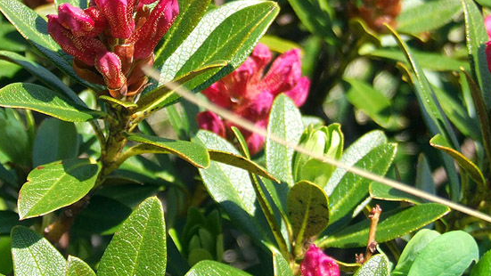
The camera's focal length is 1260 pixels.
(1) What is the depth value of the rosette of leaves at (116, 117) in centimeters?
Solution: Close to 24.8 cm.
